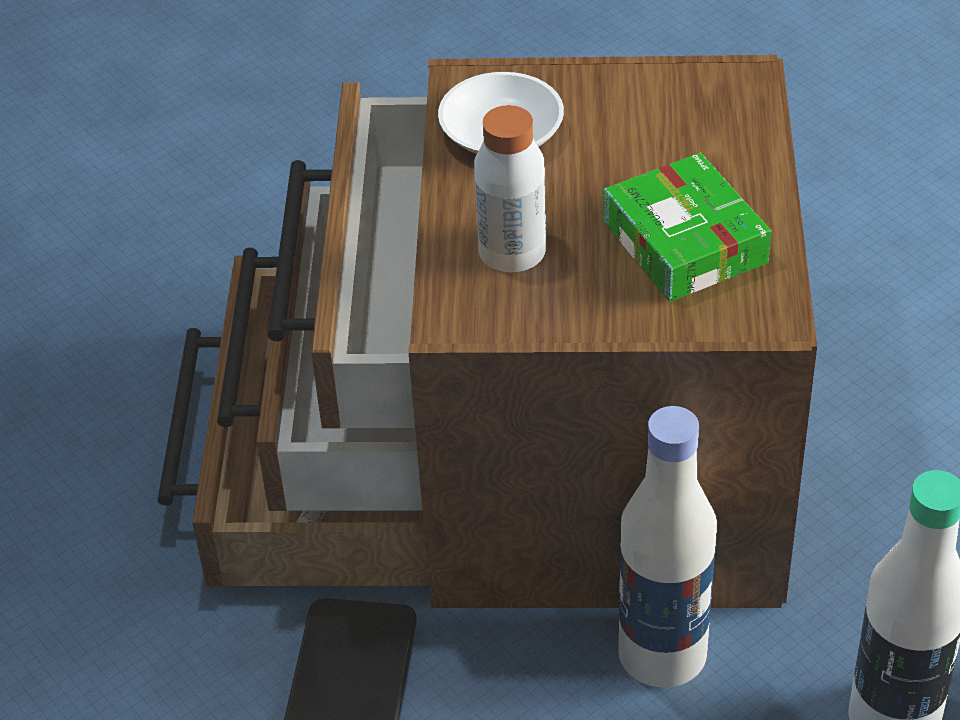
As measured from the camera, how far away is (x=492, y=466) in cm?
130.4

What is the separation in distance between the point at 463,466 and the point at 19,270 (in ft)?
1.745

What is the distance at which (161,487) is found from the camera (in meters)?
1.435

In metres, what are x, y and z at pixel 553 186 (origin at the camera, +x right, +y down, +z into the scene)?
(0.048, -0.113, 1.328)

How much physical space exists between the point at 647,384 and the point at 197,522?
33.3cm

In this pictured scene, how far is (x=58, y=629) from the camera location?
141.5 centimetres

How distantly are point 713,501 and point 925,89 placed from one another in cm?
61.0

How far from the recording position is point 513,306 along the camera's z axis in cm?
125.4

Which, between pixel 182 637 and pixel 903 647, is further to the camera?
pixel 182 637

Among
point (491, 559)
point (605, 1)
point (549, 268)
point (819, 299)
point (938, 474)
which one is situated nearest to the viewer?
point (938, 474)

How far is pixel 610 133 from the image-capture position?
136.2 cm

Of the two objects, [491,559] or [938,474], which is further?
[491,559]

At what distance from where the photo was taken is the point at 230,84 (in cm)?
182.0

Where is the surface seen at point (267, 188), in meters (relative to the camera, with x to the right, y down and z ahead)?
(-0.179, -0.145, 1.722)

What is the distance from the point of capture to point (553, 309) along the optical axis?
1.251 metres

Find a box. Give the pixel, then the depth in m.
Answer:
(686, 226), 1.255 m

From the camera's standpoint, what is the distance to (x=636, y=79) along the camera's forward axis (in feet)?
4.594

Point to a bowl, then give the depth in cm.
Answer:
(495,92), 138.2 cm

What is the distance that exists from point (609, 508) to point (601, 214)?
192 millimetres
